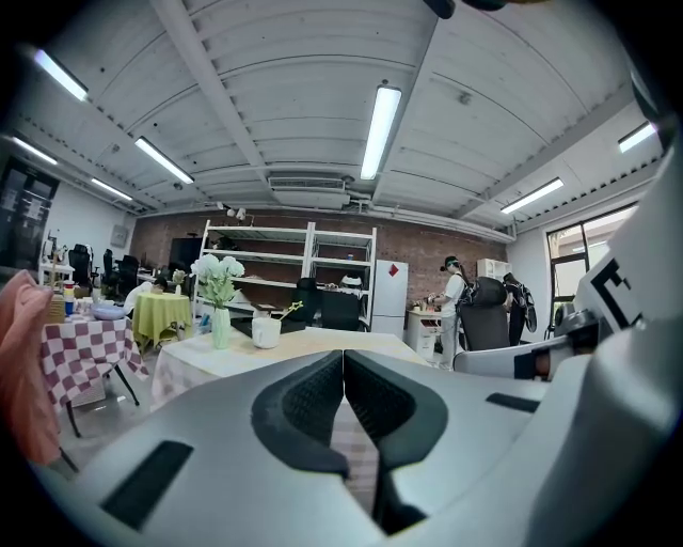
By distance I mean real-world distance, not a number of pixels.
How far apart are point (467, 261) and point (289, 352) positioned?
3950 mm

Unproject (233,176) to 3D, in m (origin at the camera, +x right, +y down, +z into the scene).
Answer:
(-2.021, -1.791, 2.426)

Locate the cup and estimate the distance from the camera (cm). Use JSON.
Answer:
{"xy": [265, 331], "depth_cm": 46.7}

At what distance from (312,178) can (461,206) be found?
297.0 centimetres

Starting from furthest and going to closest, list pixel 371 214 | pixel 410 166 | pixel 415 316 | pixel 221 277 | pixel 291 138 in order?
pixel 371 214 > pixel 415 316 > pixel 410 166 > pixel 291 138 > pixel 221 277

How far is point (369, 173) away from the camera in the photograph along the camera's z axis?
6.014 feet

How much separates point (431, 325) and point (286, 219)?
3.246 meters

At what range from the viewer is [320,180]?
227.3 cm

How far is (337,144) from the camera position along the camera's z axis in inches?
71.37

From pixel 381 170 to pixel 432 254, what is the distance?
196.6 centimetres

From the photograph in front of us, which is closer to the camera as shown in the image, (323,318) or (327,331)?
(327,331)

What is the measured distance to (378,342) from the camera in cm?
69.4

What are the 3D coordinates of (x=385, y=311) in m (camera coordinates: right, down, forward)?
(0.653, 0.574, 2.277)

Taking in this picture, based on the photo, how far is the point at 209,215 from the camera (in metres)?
3.027

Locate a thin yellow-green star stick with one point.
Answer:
(289, 310)

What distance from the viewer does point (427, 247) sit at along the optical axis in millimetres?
3037

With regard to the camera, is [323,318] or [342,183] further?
[342,183]

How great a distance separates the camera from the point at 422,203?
292.5 cm

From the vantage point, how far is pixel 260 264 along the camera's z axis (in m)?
2.893
